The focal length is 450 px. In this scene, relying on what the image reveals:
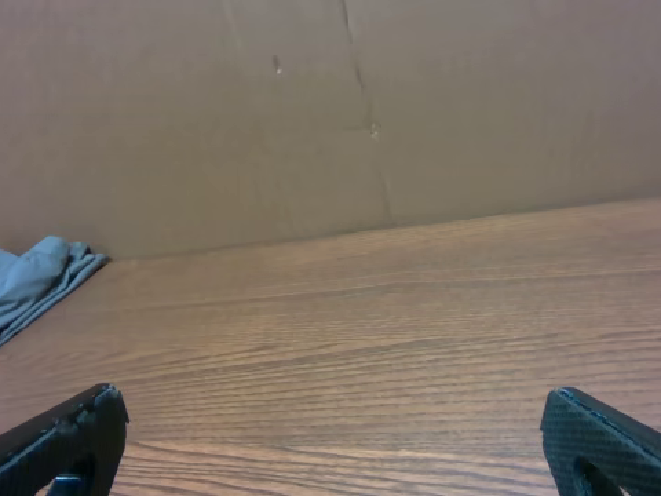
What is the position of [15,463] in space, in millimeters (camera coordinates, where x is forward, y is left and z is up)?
(64, 45, -31)

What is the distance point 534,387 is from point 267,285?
0.344m

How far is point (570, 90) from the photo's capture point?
515 millimetres

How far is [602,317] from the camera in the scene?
37.5cm

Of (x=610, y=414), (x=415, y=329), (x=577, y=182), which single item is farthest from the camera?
(x=577, y=182)

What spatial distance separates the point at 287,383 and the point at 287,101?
1.215 feet

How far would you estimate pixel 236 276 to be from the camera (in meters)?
0.624

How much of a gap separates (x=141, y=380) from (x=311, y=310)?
18.8 cm

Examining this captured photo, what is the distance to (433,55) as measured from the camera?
0.529 metres

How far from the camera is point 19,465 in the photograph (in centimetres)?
6.5

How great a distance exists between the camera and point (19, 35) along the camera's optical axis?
62.0cm

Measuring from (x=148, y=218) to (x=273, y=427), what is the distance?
0.495 m

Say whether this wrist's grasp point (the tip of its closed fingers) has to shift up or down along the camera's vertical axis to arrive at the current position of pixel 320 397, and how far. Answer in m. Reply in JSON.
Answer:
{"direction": "down", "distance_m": 0.089}

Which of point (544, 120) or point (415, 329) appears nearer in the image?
point (415, 329)

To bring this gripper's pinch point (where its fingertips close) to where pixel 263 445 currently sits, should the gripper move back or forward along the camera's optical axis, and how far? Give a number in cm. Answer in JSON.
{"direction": "forward", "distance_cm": 24.3}

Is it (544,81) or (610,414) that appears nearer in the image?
(610,414)

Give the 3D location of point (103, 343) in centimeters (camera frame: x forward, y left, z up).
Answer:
(53.8, 27.3, -11.6)

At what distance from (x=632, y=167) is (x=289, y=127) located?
1.429 feet

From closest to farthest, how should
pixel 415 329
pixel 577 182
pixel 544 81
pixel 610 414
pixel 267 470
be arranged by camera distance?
1. pixel 610 414
2. pixel 267 470
3. pixel 415 329
4. pixel 544 81
5. pixel 577 182

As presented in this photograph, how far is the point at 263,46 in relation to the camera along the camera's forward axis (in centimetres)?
56.1

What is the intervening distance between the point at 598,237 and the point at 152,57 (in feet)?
1.964

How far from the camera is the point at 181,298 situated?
0.602 metres

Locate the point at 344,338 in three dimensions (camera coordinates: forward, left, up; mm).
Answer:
(436, -14, -88)

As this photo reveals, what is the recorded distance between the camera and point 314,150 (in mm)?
616

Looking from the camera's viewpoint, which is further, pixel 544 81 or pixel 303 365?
pixel 544 81

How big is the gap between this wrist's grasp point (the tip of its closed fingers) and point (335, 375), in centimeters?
30.6

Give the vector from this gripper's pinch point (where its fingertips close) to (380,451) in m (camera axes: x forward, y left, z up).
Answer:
(0.214, -0.035, -0.106)
